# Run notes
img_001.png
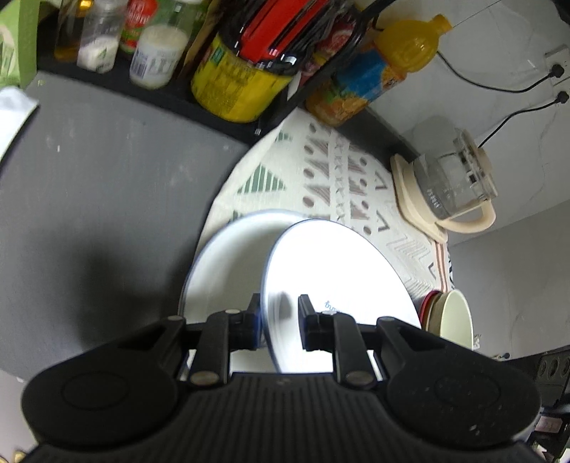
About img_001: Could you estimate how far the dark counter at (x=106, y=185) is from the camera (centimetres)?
20.3 cm.
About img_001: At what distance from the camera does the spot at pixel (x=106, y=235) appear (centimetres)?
19.3 cm.
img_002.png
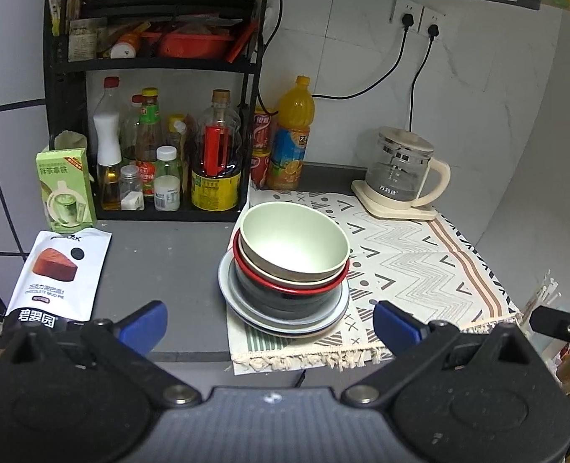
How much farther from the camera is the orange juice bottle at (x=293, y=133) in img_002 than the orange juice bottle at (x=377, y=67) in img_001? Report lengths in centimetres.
38.0 cm.
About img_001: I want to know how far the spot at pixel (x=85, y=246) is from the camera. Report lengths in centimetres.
17.9 cm.
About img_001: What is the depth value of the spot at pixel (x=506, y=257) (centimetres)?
86.3 cm.
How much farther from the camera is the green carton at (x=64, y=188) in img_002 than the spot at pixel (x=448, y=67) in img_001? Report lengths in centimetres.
12.2 cm.
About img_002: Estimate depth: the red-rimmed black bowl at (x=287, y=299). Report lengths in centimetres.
39.7 cm.
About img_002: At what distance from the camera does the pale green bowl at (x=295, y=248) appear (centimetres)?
48.9 cm.
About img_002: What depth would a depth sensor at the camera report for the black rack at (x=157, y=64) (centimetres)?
45.0 cm.
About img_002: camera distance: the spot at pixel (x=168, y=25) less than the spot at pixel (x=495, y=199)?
Yes.
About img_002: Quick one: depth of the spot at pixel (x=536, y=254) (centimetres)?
97.6 cm.
